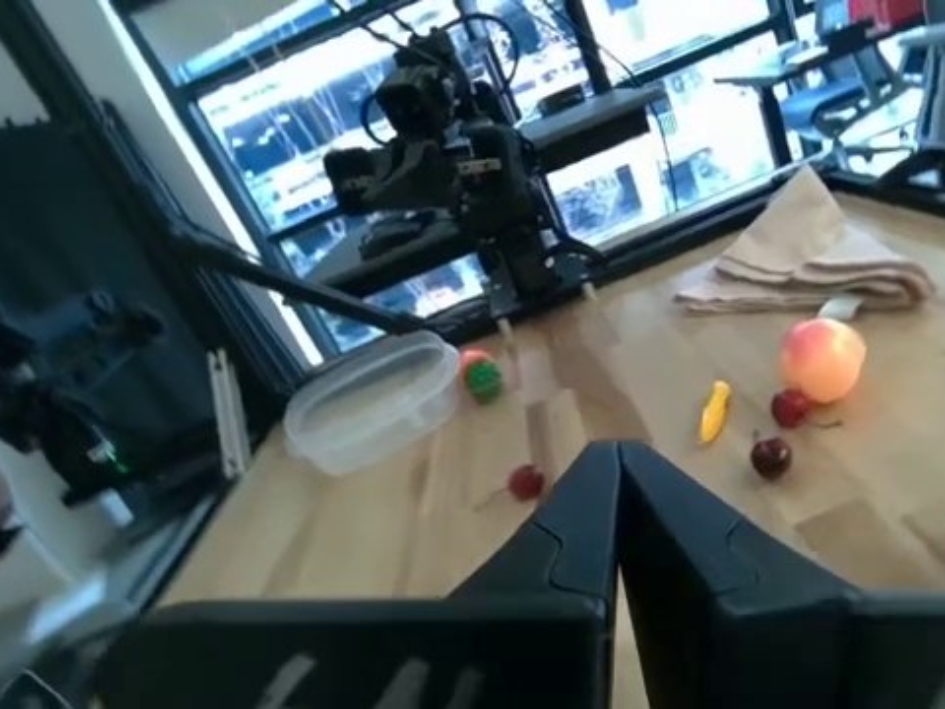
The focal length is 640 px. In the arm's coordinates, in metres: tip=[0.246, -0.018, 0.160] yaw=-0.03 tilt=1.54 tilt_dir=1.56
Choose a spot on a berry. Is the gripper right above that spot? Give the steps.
Berry: at (792, 404)
Spot straight below the gripper: below the image
Offset right in the image ≈ 0.078 m
Offset up in the image ≈ 0.251 m
Image right, in the arm's axes = (cos(yaw), sin(yaw)) = (cos(-0.03), sin(-0.03)) = (1.000, -0.030)
Image up, in the arm's axes = (-sin(yaw), cos(yaw)) = (0.030, 1.000)
Move = offset right × image right + offset up × image up = 0.078 × (1.000, -0.030) + 0.251 × (0.030, 1.000) = (0.086, 0.249) m
New position = tip + move = (0.246, -0.018) + (0.086, 0.249) = (0.332, 0.231) m
Distance to move = √(0.086² + 0.249²) = 0.263 m
Lined up (within 0.02 m)? 0.263 ≥ 0.02, so no
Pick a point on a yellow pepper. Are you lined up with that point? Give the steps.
Yellow pepper: at (717, 404)
Spot straight below the gripper: below the image
Offset right in the image ≈ 0.039 m
Offset up in the image ≈ 0.288 m
Image right, in the arm's axes = (cos(yaw), sin(yaw)) = (cos(-0.03), sin(-0.03)) = (1.000, -0.030)
Image up, in the arm's axes = (-sin(yaw), cos(yaw)) = (0.030, 1.000)
Move = offset right × image right + offset up × image up = 0.039 × (1.000, -0.030) + 0.288 × (0.030, 1.000) = (0.048, 0.287) m
New position = tip + move = (0.246, -0.018) + (0.048, 0.287) = (0.294, 0.269) m
Distance to move = √(0.048² + 0.287²) = 0.291 m
Lined up (within 0.02 m)? 0.291 ≥ 0.02, so no
